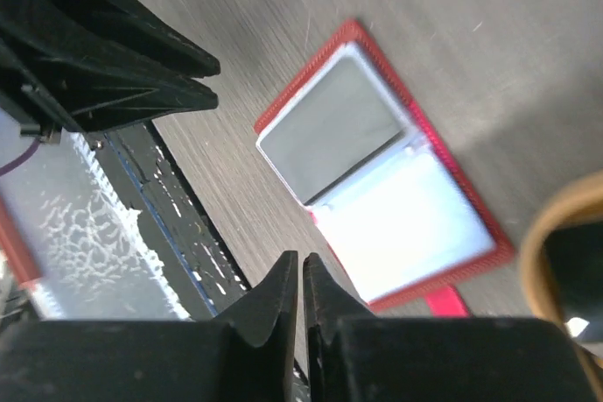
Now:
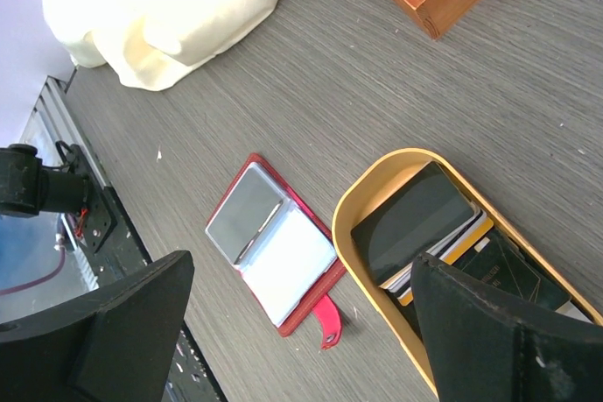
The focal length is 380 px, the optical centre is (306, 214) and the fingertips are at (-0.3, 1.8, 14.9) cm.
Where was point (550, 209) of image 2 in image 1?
out of view
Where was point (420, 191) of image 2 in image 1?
out of view
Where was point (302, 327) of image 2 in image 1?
[402, 310]
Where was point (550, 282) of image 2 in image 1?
out of view
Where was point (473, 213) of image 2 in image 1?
out of view
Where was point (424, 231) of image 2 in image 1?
out of view
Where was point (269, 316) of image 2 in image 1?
[352, 283]
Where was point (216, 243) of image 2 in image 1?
[274, 166]
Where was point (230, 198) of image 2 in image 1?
[304, 100]
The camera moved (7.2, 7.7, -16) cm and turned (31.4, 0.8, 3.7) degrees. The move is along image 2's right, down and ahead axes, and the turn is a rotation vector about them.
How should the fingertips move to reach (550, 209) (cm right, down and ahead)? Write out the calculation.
In image 1: out of view, so can't triangulate
Depth by eye ~ 24.4 cm
Right of the camera ~ 15.9 cm
Down from the camera ~ -0.3 cm
Offset = (right, down, depth) - fingertips = (15.9, -0.3, 24.4) - (-0.3, 1.8, 14.9) = (16.2, -2.1, 9.5) cm
Between the fingers? no
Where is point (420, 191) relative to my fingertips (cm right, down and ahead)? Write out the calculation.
In image 1: out of view, so can't triangulate
Depth by eye ~ 26.7 cm
Right of the camera = (x - centre x) * depth / focal length = (420 - 306) * 26.7 / 380 = 8.0 cm
Down from the camera = (y - centre y) * depth / focal length = (191 - 214) * 26.7 / 380 = -1.6 cm
Offset = (right, down, depth) - fingertips = (8.0, -1.6, 26.7) - (-0.3, 1.8, 14.9) = (8.3, -3.4, 11.8) cm
Between the fingers? no
